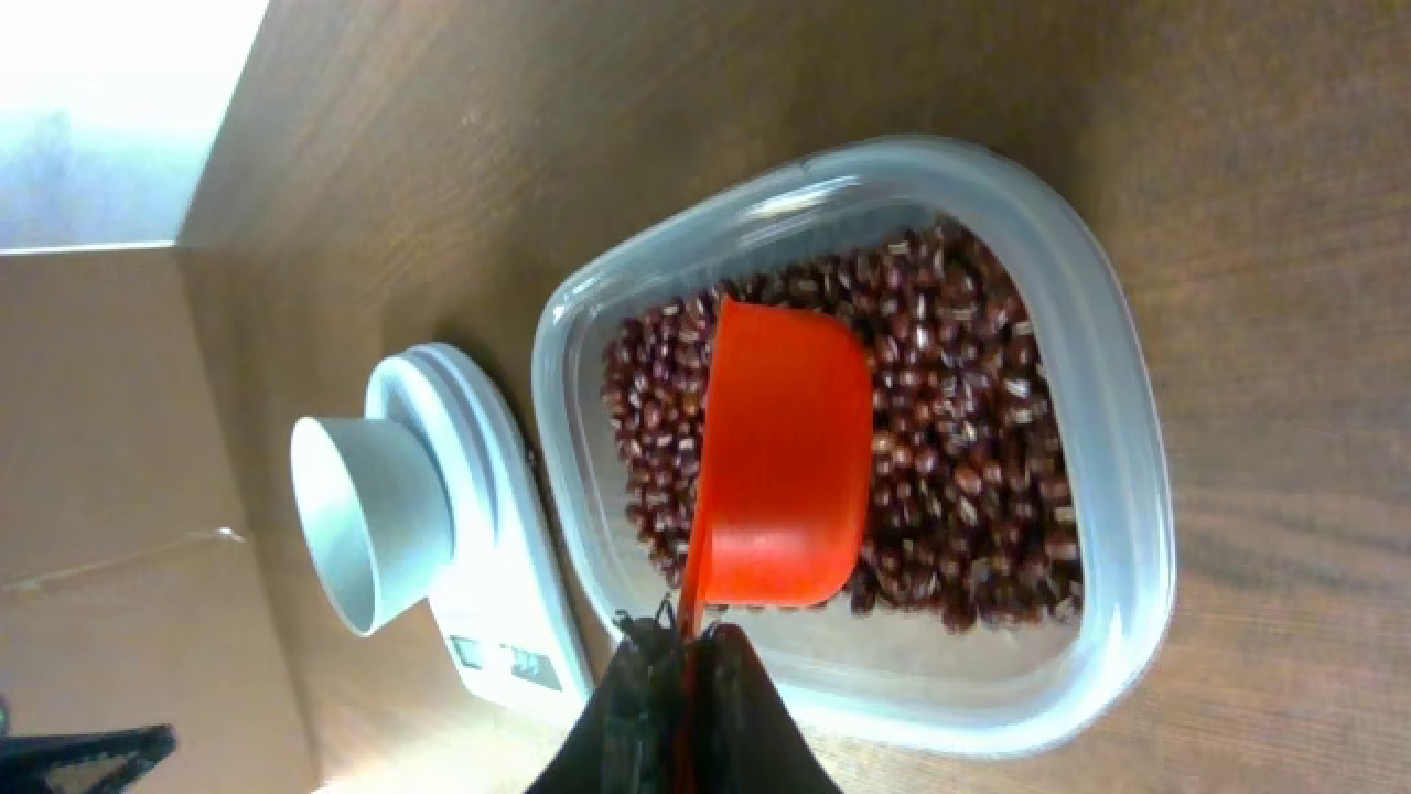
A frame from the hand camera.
Determine the physical width of the scoop.
Options: 1.7 cm | 3.1 cm
3.1 cm

Whats the length of the scoop
Options: 5.8 cm | 2.3 cm | 3.6 cm | 9.2 cm
5.8 cm

In this picture, how far from the camera is the scoop?
Options: 85.5 cm | 12.8 cm | 45.4 cm | 24.1 cm
12.8 cm

